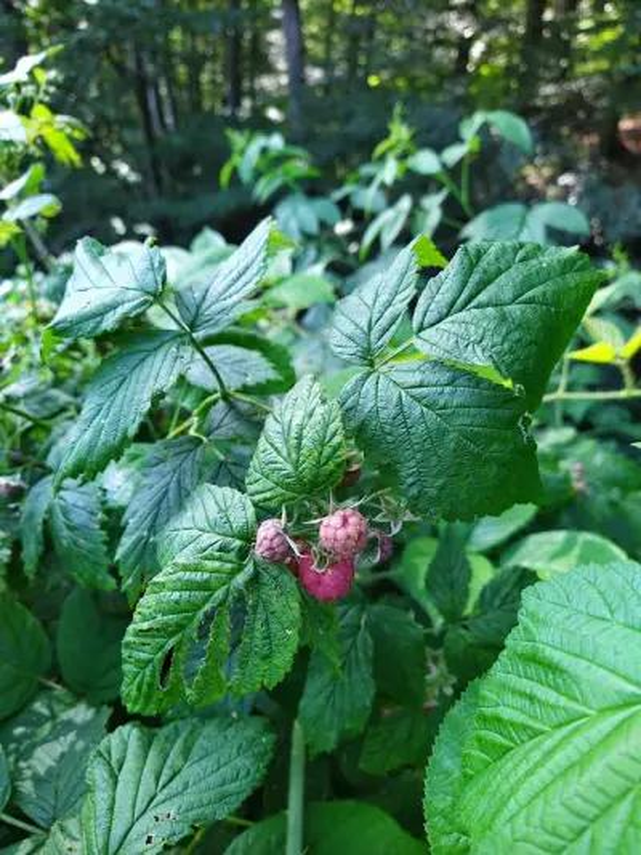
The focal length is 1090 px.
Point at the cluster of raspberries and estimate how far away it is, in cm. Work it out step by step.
Pixel: (330, 546)
Opposite edges: (257, 554), (391, 548)
Size in pixels = sqrt((391 - 257)**2 + (554 - 548)**2) = 134 px
Physical size ~ 3.9 cm
Depth = focal length * physical size / size in pixels = 1090 * 3.9 / 134 = 31.7 cm
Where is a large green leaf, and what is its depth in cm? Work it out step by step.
Pixel: (210, 610)
Opposite edges: (170, 705), (244, 497)
Size in pixels = sqrt((244 - 170)**2 + (705 - 497)**2) = 221 px
Physical size ~ 6.5 cm
Depth = focal length * physical size / size in pixels = 1090 * 6.5 / 221 = 32.1 cm
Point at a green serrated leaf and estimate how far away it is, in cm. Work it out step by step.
Pixel: (185, 594)
Opposite edges: (135, 710), (231, 489)
Size in pixels = sqrt((231 - 135)**2 + (710 - 489)**2) = 241 px
Physical size ~ 7.0 cm
Depth = focal length * physical size / size in pixels = 1090 * 7.0 / 241 = 31.7 cm
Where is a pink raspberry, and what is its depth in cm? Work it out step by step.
Pixel: (326, 578)
Opposite edges: (298, 572), (351, 583)
Size in pixels = sqrt((351 - 298)**2 + (583 - 572)**2) = 54 px
Physical size ~ 1.6 cm
Depth = focal length * physical size / size in pixels = 1090 * 1.6 / 54 = 32.3 cm
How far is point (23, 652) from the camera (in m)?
0.467
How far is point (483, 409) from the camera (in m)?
0.325
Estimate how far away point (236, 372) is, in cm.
39.5
